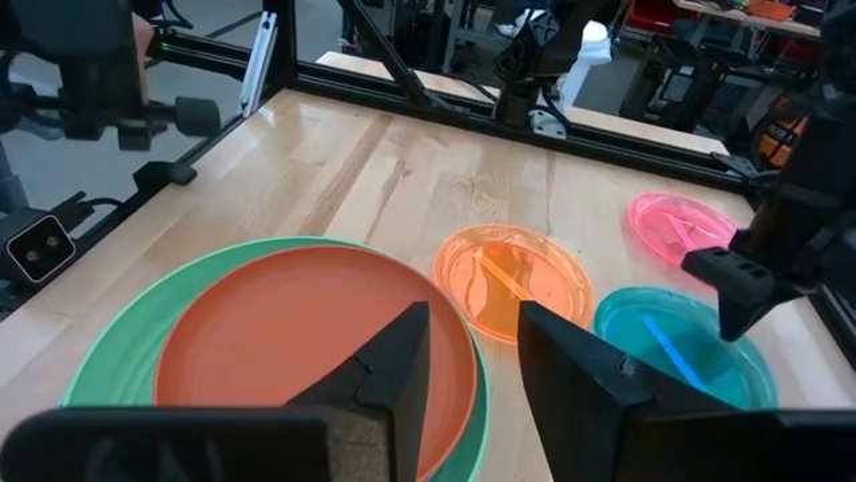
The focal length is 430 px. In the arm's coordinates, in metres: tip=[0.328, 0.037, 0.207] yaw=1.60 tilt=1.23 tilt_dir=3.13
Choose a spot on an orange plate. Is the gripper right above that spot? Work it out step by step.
Orange plate: pixel (281, 320)
Going straight down, the gripper lands: below the image
Gap right in the image ≈ -0.097 m
Gap up in the image ≈ 0.132 m
Image right, in the arm's axes = (cos(yaw), sin(yaw)) = (cos(1.60), sin(1.60)) = (-0.029, 1.000)
Image up, in the arm's axes = (-sin(yaw), cos(yaw)) = (-1.000, -0.029)
Move = gap right × image right + gap up × image up = -0.097 × (-0.029, 1.000) + 0.132 × (-1.000, -0.029) = (-0.129, -0.101) m
New position = tip + move = (0.328, 0.037) + (-0.129, -0.101) = (0.199, -0.064) m
Length of the move = √((-0.129)² + (-0.101)²) = 0.164 m
Lined up (within 0.02 m)? 0.164 ≥ 0.02, so no
